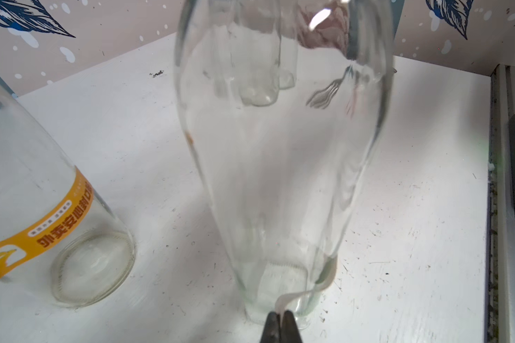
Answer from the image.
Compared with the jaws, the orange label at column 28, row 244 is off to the left.
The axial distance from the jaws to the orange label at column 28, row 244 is four centimetres.
